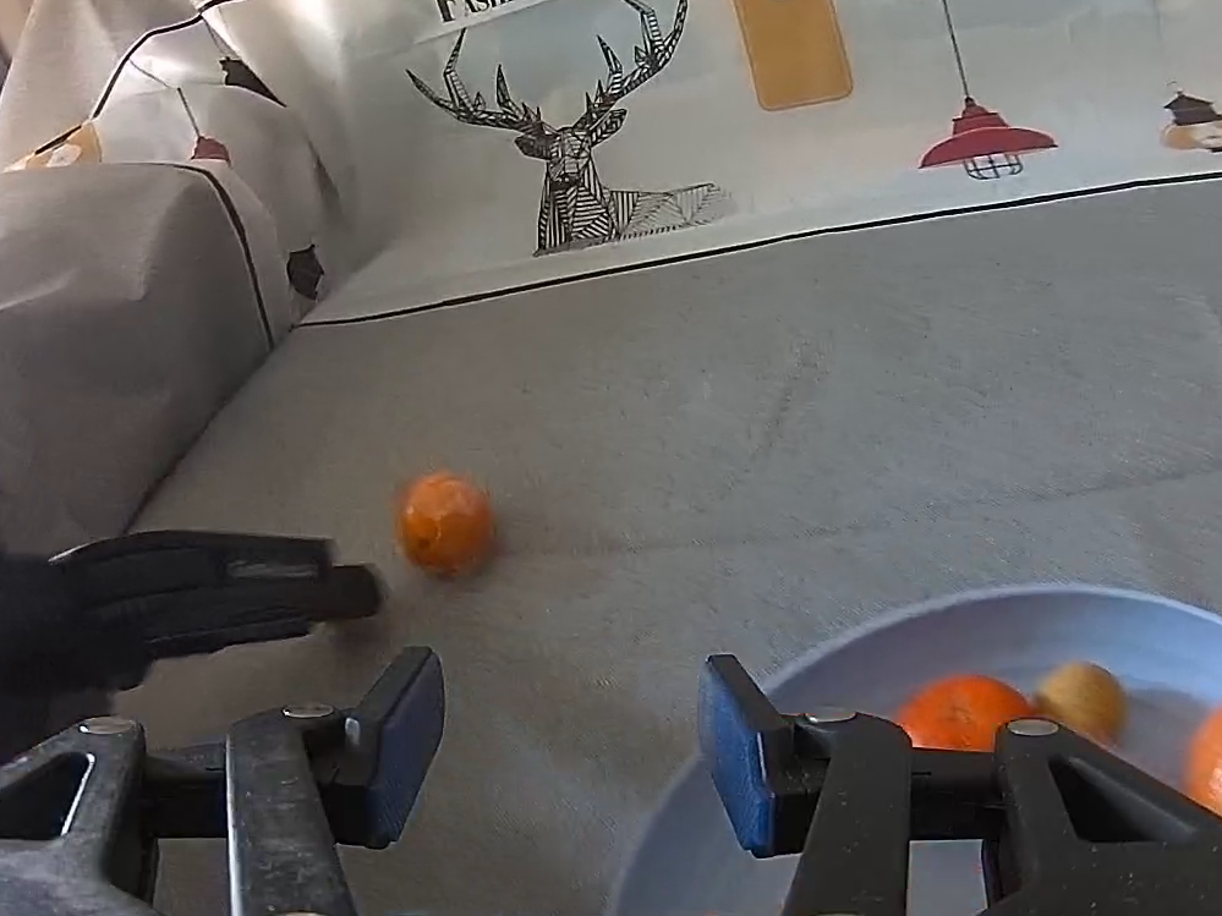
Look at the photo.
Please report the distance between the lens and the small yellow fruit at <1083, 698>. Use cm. About 19.9 centimetres.
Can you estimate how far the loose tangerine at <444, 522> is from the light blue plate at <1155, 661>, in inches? About 9.7 inches.
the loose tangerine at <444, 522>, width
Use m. About 0.039 metres.
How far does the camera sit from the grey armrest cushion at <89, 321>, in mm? About 406 millimetres.
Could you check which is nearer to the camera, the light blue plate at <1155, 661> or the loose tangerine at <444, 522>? The light blue plate.
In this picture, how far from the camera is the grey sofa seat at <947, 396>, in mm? About 336 millimetres.
